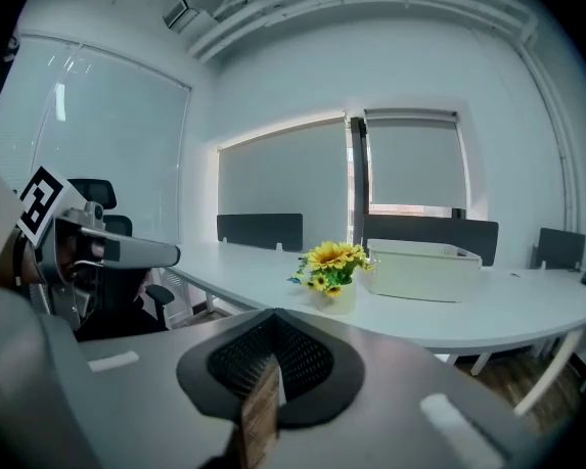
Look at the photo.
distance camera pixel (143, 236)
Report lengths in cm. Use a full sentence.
From the lens, pixel (143, 236) is about 88.6 cm away.

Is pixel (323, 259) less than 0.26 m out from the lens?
No.

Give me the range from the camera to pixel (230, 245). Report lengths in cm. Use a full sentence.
Pixel (230, 245) sits 113.9 cm from the camera.

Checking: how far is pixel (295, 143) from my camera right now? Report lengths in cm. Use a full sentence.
In camera coordinates, pixel (295, 143) has a depth of 106.7 cm.

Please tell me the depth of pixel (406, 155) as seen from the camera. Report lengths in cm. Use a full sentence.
The distance from the camera to pixel (406, 155) is 82.6 cm.

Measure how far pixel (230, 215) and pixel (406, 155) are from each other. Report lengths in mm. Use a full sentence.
The real-world distance between pixel (230, 215) and pixel (406, 155) is approximately 1322 mm.

